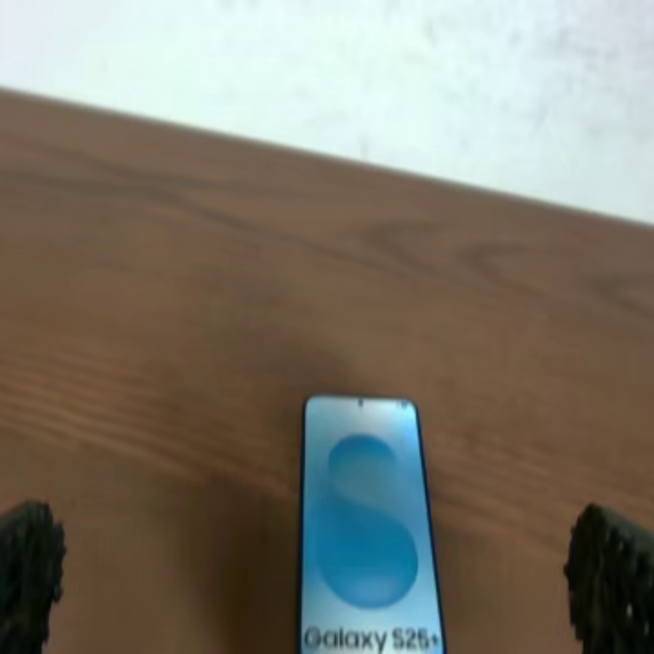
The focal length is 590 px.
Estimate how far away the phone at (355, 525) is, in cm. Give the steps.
Physical span ≈ 7.3 cm
Edge pixels: (302, 525), (431, 525)
Span in pixels = 431 − 302 = 129 px
Depth = focal length × physical span / span in pixels = 590 × 7.3 / 129 = 33.4 cm
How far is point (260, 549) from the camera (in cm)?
32.3
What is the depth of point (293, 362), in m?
0.408
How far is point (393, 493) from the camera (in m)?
0.344
